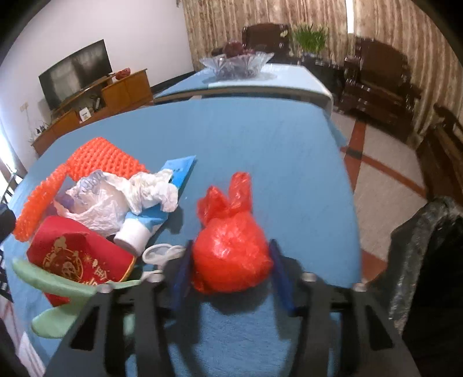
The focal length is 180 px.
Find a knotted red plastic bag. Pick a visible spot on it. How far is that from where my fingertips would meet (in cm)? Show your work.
Where the fingertips would meet: pixel (233, 246), depth ~ 12.9 cm
Knotted red plastic bag: pixel (231, 255), depth ~ 9.2 cm
Ahead = object depth - fingertip depth = 9.2 - 12.9 = -3.7 cm
Right of the fingertips ~ -0.1 cm
Down from the fingertips ~ -0.5 cm
Straight-line distance = sqrt(ahead**2 + right**2 + down**2) = sqrt((-3.7)**2 + (-0.1)**2 + (-0.5)**2) = 3.7 cm
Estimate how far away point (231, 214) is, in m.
0.116
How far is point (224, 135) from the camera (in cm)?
24.6
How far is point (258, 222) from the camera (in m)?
0.147
